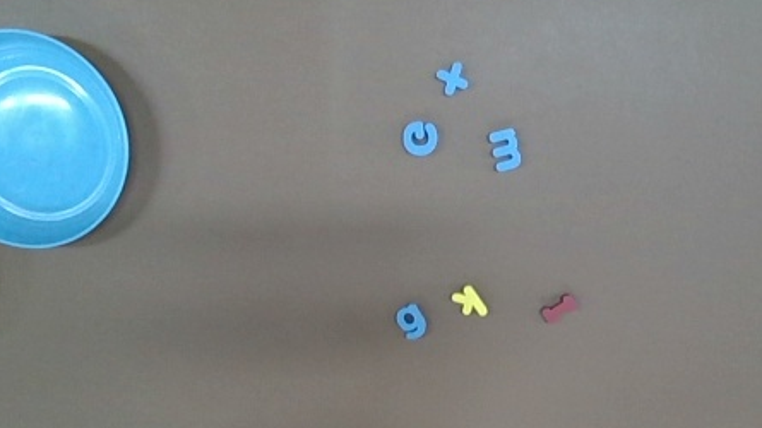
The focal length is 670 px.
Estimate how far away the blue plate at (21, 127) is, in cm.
61.4
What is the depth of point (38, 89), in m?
0.610
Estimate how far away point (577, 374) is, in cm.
65.5
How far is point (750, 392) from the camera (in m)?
0.653
